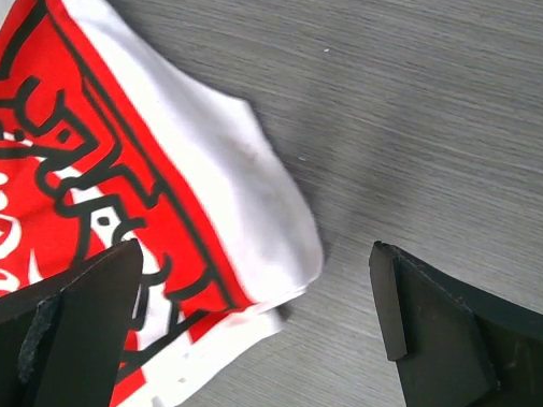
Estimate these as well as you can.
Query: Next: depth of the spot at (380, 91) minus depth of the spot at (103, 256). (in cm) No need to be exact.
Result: 12 cm
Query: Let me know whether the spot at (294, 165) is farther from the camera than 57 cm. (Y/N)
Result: N
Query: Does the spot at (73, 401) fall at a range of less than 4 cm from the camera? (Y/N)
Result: N
